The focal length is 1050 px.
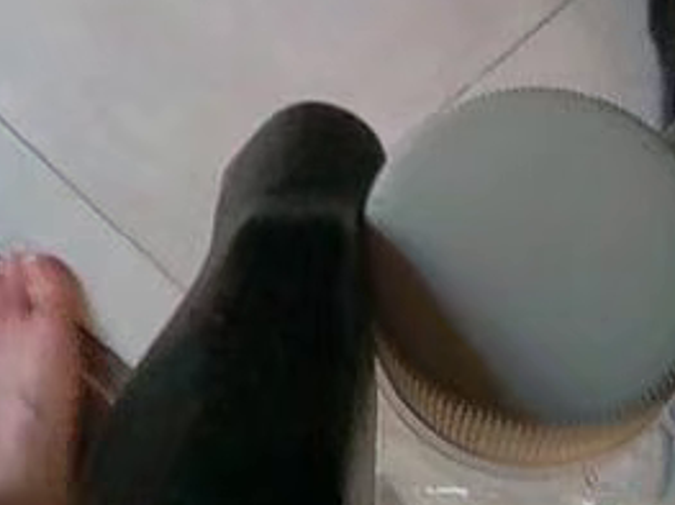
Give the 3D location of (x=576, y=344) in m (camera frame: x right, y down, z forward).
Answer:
(0.017, 0.006, 0.074)

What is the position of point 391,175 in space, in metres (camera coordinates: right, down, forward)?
(0.004, -0.006, 0.080)

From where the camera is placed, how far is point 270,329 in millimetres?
66

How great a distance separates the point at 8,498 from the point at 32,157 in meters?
0.218

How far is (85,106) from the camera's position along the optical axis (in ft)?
2.223

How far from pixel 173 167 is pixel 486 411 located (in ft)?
2.047

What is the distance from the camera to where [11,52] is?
67.0cm

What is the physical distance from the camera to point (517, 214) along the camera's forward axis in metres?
0.077

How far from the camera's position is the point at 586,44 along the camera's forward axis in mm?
581

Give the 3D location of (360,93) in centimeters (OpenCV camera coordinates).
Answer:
(1.4, -9.7, 62.8)

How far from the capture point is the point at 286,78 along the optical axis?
0.635m

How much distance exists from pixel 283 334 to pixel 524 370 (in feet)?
0.063

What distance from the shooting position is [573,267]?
2.96 inches

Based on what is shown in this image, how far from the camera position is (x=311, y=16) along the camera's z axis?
611 millimetres

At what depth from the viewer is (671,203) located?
0.250 ft
